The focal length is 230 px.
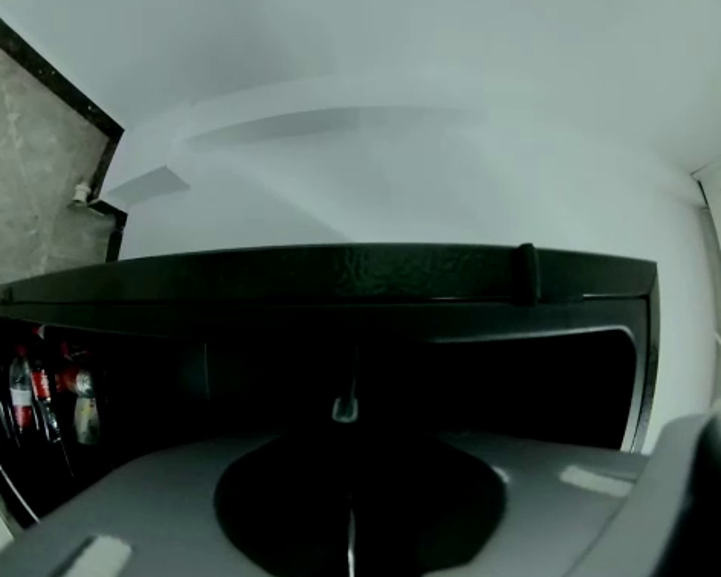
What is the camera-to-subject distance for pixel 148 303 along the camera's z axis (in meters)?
0.087

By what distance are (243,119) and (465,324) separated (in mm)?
711

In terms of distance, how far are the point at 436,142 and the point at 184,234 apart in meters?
0.667

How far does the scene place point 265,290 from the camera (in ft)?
0.287

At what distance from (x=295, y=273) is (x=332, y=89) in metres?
0.649

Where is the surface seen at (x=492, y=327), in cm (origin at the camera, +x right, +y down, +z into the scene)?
(5.2, 1.5, 8.2)

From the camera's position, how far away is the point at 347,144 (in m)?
0.499

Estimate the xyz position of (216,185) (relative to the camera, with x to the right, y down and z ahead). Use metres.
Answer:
(-0.363, -0.264, 0.502)

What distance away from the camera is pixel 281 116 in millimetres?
497

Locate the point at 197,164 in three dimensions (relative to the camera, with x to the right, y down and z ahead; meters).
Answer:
(-0.435, -0.339, 0.504)

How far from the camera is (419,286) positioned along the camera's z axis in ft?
0.281

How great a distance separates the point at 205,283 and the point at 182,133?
0.757m

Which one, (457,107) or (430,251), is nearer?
(430,251)

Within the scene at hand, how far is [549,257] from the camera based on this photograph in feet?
0.280

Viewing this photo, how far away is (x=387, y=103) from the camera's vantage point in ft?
1.621

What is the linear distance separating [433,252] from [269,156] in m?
0.574

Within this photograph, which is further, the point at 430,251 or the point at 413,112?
the point at 413,112

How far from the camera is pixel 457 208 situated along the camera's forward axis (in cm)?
48.5

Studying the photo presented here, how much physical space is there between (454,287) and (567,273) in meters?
0.058

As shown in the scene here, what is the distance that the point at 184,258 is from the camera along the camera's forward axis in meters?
0.088

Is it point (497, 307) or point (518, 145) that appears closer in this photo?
point (497, 307)
